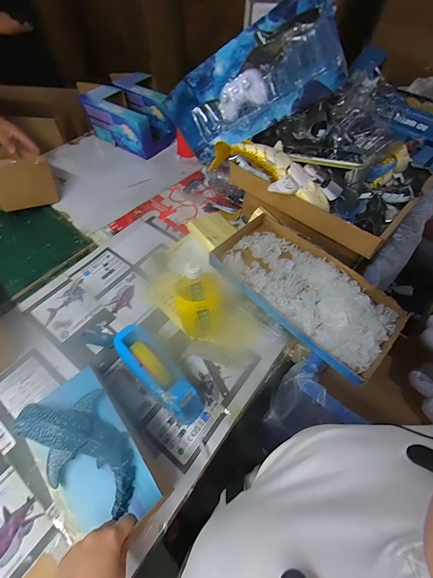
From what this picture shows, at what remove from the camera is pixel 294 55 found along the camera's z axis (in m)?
0.557

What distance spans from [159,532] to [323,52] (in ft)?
3.053

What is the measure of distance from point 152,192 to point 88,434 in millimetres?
772

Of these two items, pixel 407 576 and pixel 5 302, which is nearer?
pixel 407 576

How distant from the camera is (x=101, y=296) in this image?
2.215 feet

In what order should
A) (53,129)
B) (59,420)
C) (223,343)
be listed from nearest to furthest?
(59,420)
(223,343)
(53,129)

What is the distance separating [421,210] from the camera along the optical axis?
0.716m

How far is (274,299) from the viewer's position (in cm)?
53.3

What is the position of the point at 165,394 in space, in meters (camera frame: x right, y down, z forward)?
(-0.093, 0.192, 0.480)

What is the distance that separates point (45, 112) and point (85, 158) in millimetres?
442

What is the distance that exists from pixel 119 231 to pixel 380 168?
69.4cm

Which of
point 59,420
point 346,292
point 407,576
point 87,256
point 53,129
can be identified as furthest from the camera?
point 53,129

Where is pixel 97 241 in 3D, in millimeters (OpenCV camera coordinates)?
(-353, -140, 781)

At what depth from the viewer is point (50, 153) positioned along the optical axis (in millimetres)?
1057

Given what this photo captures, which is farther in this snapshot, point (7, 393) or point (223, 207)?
point (223, 207)

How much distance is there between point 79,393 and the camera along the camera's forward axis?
1.690 feet

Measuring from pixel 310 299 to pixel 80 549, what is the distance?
1.617ft

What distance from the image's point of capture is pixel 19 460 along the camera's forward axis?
47.5cm

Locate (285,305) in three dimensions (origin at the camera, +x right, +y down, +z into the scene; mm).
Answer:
(137, 34, 526)

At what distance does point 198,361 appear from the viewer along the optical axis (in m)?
0.583

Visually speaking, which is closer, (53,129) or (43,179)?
(43,179)

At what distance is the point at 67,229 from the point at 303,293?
721 millimetres

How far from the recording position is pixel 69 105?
1184mm
